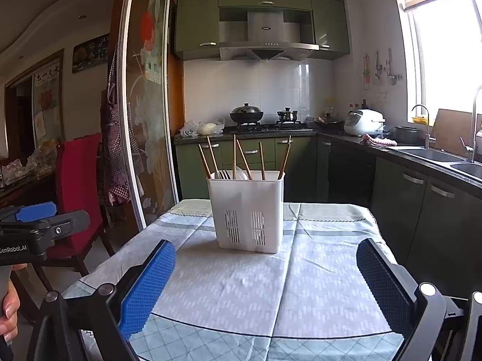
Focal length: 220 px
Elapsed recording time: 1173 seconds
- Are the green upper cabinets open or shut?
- Shut
- Which of these two is further from the camera: the cloth-covered table at (265,286), the red chair at (78,192)? Use a full sentence.
- Given the cloth-covered table at (265,286) and the red chair at (78,192), the farther one from the lens is the red chair.
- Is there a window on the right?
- Yes, there is
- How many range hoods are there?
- One
- What's the minimum gripper opening that fits around the white plastic utensil holder at (249,208)? In cm, please. Roughly is fine. Use a full sentence.
- To fit around the white plastic utensil holder at (249,208), the fingers should spread 14 centimetres.
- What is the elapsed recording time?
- 1173 seconds
